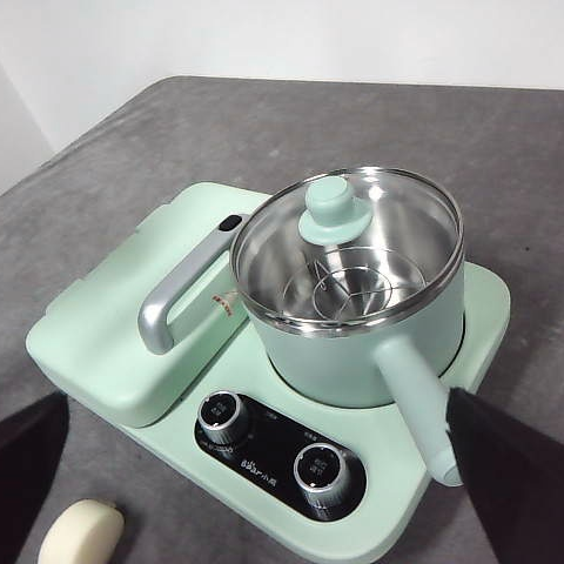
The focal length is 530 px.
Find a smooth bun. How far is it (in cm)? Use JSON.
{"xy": [85, 535], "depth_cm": 37.6}
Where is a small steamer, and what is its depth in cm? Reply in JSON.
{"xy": [348, 283], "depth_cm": 38.3}
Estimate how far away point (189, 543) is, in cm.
39.0
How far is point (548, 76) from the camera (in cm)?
65.8
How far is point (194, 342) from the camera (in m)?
0.42
